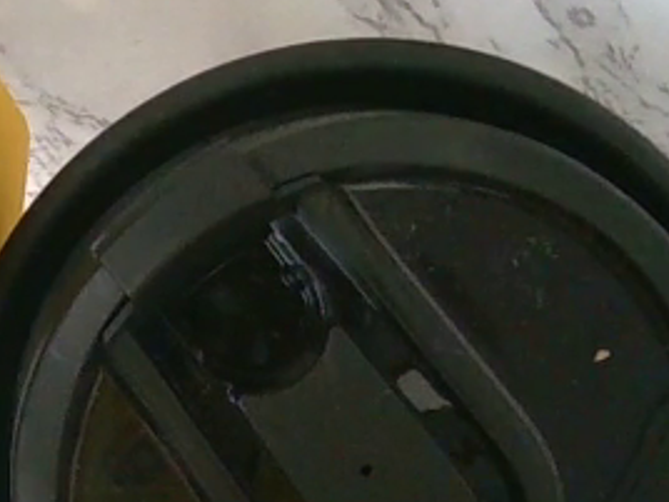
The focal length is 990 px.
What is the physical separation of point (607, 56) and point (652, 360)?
5.50 inches

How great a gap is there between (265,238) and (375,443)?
2.1cm

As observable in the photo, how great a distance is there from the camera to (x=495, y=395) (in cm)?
9.2

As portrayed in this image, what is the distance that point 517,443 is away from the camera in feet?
0.301

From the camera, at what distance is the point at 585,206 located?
9.4 cm

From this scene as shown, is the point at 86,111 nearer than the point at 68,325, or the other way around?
the point at 68,325

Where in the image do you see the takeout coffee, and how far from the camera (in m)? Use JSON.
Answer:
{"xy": [378, 415], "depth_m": 0.090}

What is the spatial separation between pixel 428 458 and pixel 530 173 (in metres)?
0.027

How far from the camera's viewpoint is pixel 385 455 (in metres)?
0.090

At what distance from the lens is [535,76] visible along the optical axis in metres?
0.107

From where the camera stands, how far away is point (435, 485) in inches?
3.57

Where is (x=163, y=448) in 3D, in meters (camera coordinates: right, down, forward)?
(-0.016, 0.018, 0.088)

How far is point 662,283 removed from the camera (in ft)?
0.314

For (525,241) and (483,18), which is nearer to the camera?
(525,241)

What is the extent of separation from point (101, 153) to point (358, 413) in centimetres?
3.8

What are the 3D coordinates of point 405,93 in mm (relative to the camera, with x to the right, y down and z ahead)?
(7, -16, 106)

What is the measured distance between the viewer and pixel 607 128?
106 millimetres
